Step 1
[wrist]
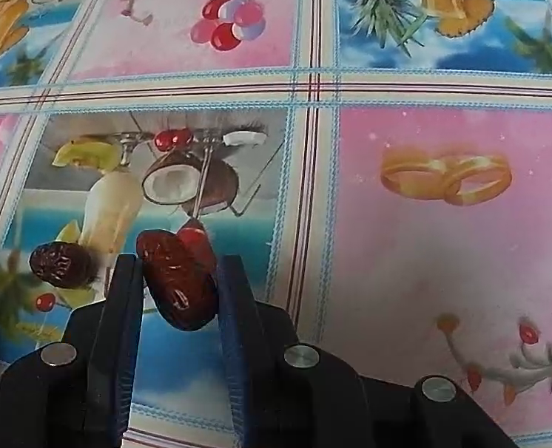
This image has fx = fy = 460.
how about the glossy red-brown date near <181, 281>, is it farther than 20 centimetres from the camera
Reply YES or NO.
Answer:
NO
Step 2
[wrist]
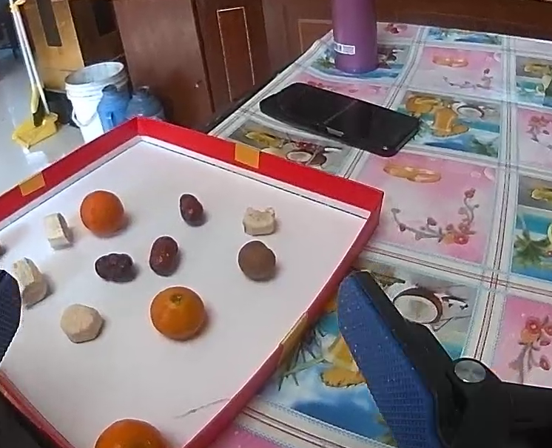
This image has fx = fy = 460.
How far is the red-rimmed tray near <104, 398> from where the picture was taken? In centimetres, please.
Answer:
23.1 centimetres from the camera.
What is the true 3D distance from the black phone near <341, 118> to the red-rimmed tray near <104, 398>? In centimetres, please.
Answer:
~35.1 centimetres
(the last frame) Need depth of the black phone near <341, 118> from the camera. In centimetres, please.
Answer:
46.3 centimetres.
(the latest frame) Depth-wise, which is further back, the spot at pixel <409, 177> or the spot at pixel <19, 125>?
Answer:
the spot at pixel <19, 125>
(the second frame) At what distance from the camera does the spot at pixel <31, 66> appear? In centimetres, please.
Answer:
Roughly 208.5 centimetres.
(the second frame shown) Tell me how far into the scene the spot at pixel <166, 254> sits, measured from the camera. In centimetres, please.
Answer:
It's 30.0 centimetres away.
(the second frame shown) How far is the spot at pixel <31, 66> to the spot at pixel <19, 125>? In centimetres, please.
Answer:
I'd say 47.6 centimetres.
